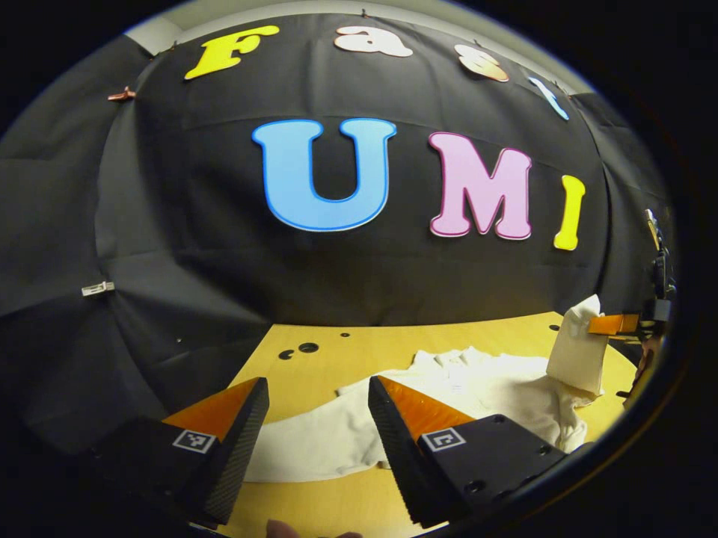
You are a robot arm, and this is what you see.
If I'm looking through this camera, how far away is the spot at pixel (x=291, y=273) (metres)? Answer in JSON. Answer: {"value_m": 0.597}
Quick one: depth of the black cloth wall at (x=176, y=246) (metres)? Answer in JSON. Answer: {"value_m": 0.504}
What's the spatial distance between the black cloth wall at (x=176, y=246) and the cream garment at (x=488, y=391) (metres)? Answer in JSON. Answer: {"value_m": 0.844}
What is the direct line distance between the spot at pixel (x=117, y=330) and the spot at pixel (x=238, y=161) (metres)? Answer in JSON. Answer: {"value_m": 0.583}
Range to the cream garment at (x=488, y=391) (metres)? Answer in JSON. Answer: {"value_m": 0.372}
